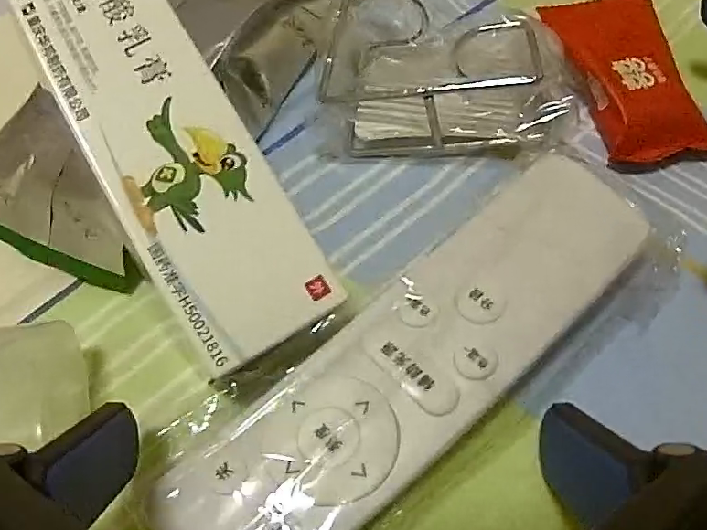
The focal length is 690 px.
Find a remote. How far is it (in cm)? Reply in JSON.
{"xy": [401, 387], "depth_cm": 15.1}
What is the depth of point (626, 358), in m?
0.17
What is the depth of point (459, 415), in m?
0.15
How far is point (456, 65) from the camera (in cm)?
22.9
